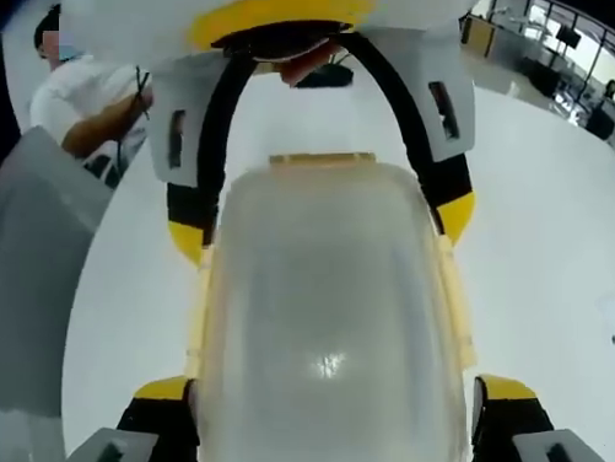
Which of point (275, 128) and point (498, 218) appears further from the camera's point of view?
point (275, 128)

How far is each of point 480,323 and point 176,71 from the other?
0.230 m

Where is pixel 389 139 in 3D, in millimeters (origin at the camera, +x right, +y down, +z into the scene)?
(91, -106, 274)

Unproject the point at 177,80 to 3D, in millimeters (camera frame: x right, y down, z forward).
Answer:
(-49, -57, 76)

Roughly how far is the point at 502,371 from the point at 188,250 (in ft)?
0.746

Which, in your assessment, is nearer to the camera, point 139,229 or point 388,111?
point 139,229

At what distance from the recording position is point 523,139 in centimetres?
28.9

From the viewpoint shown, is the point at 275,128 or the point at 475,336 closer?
the point at 475,336

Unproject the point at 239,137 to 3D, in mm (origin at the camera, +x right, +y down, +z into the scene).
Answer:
(-83, -115, 296)

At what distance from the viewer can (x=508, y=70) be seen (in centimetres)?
268.0

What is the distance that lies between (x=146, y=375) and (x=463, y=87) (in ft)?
0.845

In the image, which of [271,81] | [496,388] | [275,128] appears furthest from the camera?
[271,81]

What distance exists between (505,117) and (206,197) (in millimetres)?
478

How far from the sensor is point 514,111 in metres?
0.347

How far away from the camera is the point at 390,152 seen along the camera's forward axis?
0.260 meters

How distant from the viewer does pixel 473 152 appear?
261 mm

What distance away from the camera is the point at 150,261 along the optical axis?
0.207 metres

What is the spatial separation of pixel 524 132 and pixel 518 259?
0.965 ft

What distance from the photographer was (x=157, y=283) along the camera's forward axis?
0.635 feet

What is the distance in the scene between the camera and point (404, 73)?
0.077 metres

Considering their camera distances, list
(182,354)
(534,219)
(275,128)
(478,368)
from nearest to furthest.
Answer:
(478,368) → (182,354) → (534,219) → (275,128)

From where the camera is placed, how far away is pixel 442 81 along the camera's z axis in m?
0.077

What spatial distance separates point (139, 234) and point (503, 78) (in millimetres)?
4243
